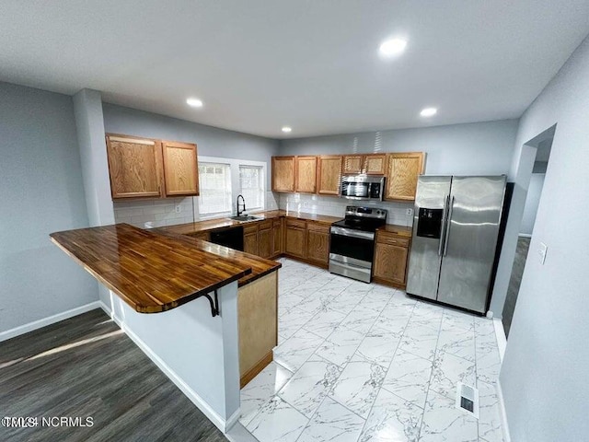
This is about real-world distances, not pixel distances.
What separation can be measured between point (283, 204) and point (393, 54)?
4177 millimetres

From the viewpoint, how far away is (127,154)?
2693mm

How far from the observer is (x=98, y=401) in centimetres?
182

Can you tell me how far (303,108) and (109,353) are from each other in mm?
3261

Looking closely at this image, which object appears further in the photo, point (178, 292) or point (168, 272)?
point (168, 272)

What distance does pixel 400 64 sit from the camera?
1.68 metres

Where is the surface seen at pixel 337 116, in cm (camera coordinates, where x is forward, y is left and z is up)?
(320, -57, 140)

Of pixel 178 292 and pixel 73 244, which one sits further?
pixel 73 244

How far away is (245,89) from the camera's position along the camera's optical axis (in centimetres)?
227

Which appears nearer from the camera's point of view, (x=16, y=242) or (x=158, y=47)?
(x=158, y=47)

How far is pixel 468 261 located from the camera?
9.82 ft

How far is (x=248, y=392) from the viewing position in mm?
1906

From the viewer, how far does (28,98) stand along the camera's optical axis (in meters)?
2.32

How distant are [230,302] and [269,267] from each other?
46 centimetres

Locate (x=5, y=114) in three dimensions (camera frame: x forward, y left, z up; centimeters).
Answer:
(222, 269, 99)

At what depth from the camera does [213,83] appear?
2119mm

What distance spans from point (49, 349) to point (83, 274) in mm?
829

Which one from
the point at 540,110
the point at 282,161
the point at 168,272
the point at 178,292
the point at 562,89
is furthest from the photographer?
the point at 282,161

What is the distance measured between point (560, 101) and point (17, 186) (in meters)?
4.60

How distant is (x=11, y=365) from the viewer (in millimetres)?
2133

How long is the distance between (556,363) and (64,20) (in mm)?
3044

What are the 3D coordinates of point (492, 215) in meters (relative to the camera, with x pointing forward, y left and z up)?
(2.79, -2.32, 0.07)

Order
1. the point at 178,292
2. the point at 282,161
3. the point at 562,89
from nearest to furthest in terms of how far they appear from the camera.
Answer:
1. the point at 178,292
2. the point at 562,89
3. the point at 282,161
